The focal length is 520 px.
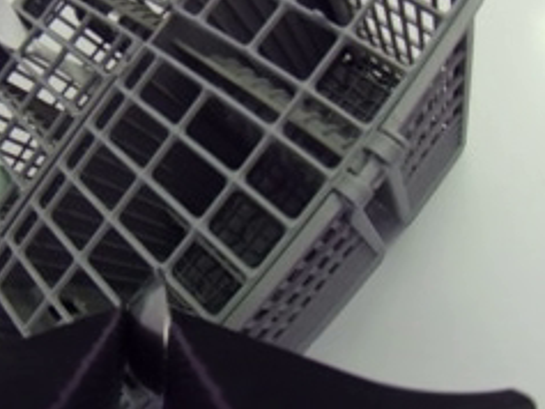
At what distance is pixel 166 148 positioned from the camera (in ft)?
0.429

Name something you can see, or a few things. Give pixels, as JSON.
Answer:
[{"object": "thin silver cutlery handle", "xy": [152, 306]}]

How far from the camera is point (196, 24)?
0.136 metres

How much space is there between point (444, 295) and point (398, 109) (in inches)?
4.91

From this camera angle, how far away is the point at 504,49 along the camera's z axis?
0.744 feet

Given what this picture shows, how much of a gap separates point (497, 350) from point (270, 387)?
0.177 m

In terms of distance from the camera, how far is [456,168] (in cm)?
22.4

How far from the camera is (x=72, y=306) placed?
137mm

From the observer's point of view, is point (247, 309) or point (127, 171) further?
point (127, 171)

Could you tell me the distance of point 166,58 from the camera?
0.136m

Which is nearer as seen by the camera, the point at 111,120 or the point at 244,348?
the point at 244,348

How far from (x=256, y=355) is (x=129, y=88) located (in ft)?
0.308

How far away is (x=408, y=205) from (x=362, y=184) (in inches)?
3.31

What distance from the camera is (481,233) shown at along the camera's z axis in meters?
0.215

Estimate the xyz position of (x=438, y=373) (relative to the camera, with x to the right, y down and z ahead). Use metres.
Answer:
(0.073, 0.071, 0.208)

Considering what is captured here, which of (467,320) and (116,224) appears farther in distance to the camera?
(467,320)

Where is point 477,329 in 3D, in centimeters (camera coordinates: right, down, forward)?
(8.9, 5.2, 20.7)

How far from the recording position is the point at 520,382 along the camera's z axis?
0.195m
